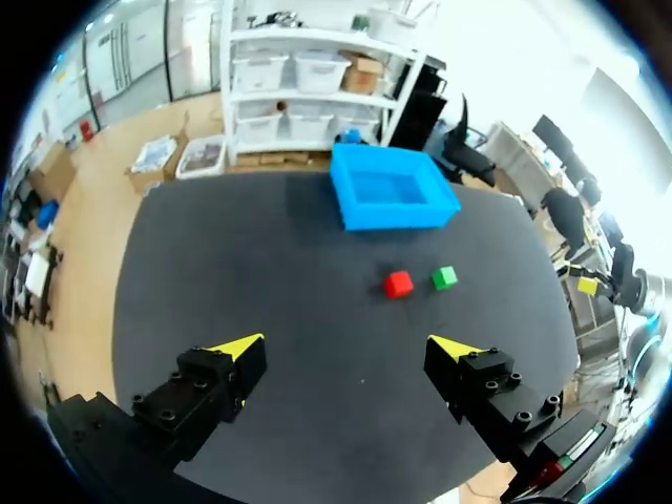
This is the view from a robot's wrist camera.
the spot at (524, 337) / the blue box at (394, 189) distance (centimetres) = 46.5
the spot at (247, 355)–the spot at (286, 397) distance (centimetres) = 20.4
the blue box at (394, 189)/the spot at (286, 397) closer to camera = spot at (286, 397)
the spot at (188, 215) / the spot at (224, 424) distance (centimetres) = 33.7
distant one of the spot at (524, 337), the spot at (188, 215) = spot at (524, 337)
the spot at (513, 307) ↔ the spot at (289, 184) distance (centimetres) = 56.1
